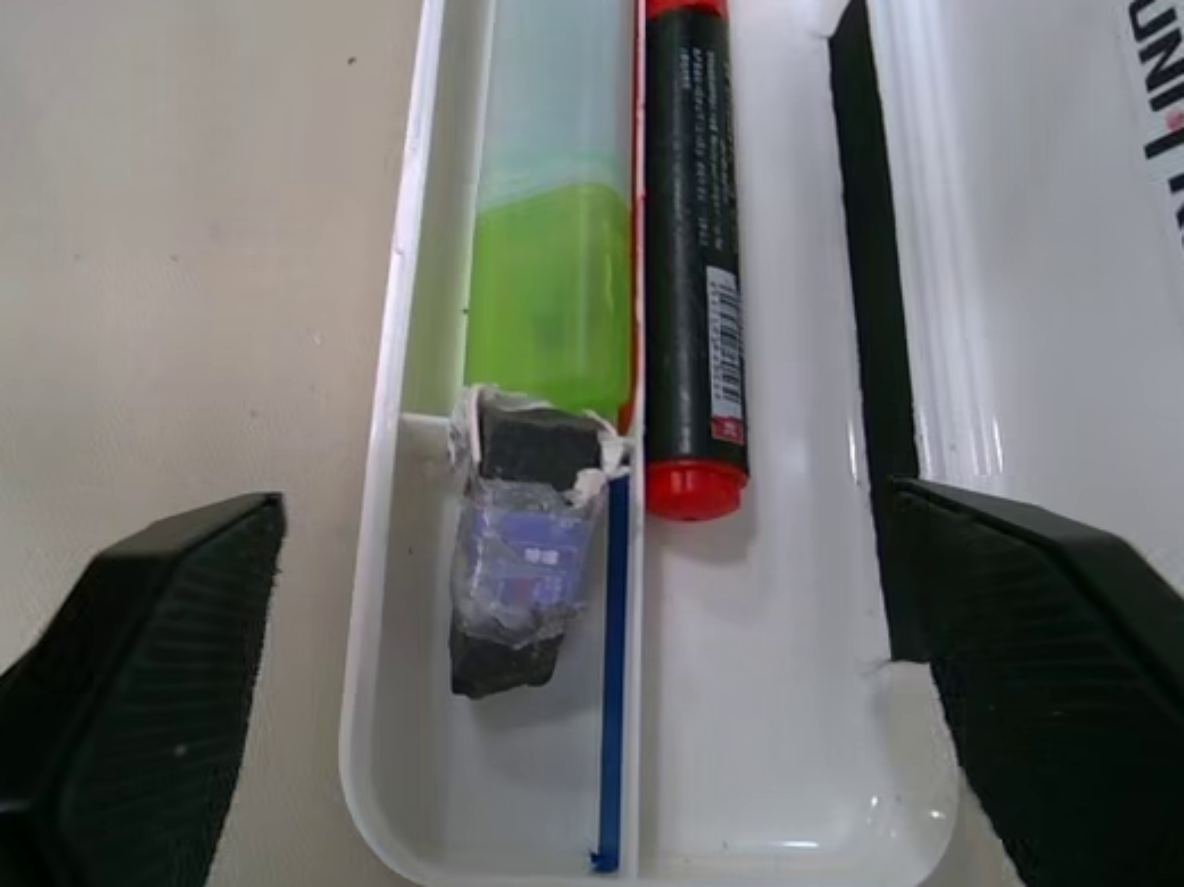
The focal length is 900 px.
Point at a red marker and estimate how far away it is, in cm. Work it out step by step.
Pixel: (691, 212)
Endpoints: (644, 212), (737, 208)
Apparent size = √((737 - 644)² + (212 - 208)²) = 93 px
Physical size ≈ 1.6 cm
Depth = focal length × physical size / apparent size = 900 × 1.6 / 93 = 15.5 cm
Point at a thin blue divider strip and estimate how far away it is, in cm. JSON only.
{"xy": [610, 692], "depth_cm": 13.5}
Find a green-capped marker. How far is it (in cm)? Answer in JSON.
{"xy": [555, 189], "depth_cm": 14.1}
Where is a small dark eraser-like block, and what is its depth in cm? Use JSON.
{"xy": [517, 553], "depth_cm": 12.1}
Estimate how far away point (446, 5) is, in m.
0.170
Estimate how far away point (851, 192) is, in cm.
16.9
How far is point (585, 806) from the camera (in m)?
0.133
